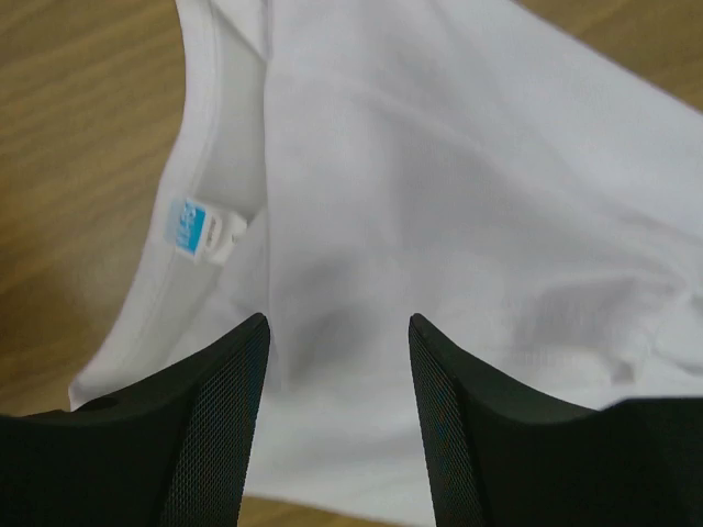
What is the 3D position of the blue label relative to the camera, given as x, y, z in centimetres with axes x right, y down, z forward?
(-6.9, -2.1, 18.1)

